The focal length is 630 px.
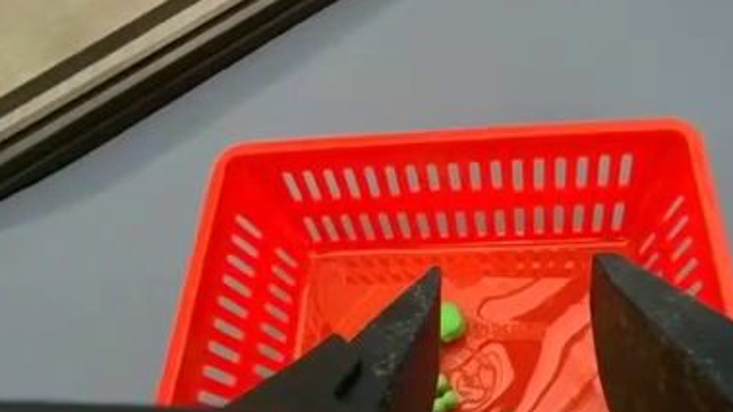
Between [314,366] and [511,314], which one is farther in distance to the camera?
[511,314]

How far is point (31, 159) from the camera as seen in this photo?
0.319 metres

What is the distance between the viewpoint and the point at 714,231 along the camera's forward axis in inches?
6.53

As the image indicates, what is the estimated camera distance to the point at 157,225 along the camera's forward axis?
0.285m

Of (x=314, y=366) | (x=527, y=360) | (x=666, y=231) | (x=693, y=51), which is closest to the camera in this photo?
(x=314, y=366)

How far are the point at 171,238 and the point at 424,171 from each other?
0.124 m

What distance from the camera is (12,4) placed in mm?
1626

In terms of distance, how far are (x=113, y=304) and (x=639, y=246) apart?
208 millimetres

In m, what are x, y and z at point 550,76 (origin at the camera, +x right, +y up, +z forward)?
(0.085, 0.060, 0.280)

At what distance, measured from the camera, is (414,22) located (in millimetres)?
316

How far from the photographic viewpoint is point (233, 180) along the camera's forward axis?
0.219 meters

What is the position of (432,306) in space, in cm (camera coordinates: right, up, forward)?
(0.9, -1.3, 8.4)

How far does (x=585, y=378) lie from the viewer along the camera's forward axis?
0.209 meters

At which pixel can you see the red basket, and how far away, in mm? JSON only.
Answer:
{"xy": [238, 267], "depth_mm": 220}

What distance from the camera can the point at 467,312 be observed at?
23.1 centimetres

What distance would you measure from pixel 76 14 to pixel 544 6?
1.522m

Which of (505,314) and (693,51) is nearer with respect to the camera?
(505,314)

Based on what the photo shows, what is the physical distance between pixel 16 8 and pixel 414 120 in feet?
5.416
